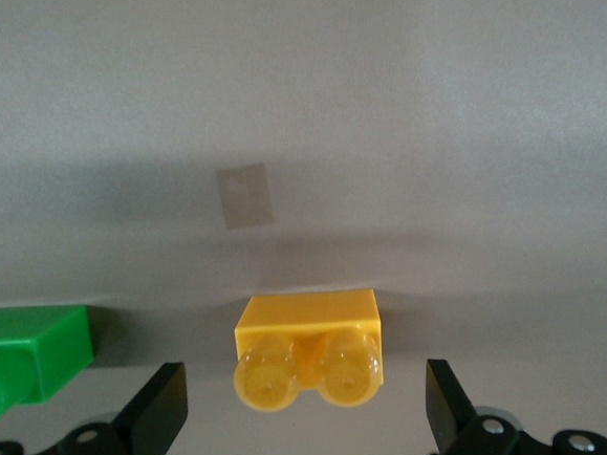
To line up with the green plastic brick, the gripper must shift left.
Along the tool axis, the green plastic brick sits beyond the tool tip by 10 millimeters.
